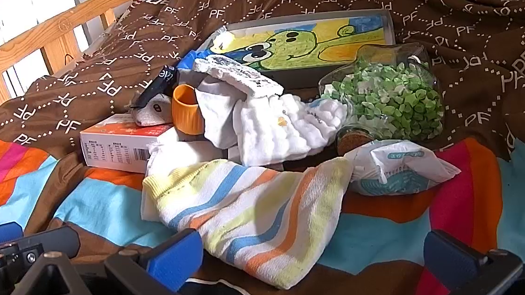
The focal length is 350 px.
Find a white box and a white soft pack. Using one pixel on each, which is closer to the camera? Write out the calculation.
White box: pixel (122, 146), depth ≈ 34.2 cm
White soft pack: pixel (398, 170), depth ≈ 25.6 cm
Comparison: 25.6 < 34.2
Closer: white soft pack
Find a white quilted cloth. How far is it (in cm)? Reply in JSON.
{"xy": [286, 123], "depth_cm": 34.8}
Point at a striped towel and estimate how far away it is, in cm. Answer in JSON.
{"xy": [258, 202], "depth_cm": 28.2}
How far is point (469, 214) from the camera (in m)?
0.22
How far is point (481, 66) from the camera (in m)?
0.38
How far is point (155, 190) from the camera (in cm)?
28.4
